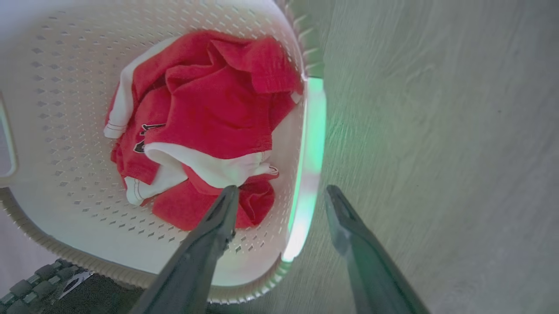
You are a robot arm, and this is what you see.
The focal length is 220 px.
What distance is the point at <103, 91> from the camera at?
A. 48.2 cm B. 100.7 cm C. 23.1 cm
C. 23.1 cm

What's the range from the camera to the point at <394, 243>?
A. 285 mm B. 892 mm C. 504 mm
A. 285 mm

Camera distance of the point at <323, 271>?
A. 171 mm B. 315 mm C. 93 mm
B. 315 mm

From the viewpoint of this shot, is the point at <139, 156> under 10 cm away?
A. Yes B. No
B. No

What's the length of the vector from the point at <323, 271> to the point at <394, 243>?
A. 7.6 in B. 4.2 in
B. 4.2 in

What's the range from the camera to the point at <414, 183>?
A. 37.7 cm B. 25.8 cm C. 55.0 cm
B. 25.8 cm

